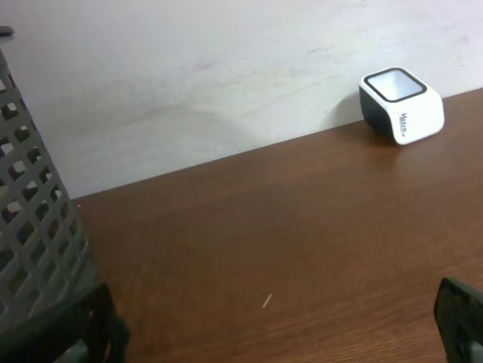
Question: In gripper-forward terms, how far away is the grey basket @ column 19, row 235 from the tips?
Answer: 6.6 in

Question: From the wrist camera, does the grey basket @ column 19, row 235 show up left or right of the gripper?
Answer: Left

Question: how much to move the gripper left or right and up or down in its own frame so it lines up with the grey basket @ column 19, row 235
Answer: Left 9.0 in and down 3.8 in

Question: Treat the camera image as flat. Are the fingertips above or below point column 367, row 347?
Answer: Above

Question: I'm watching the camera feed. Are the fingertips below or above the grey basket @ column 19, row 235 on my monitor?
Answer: Below

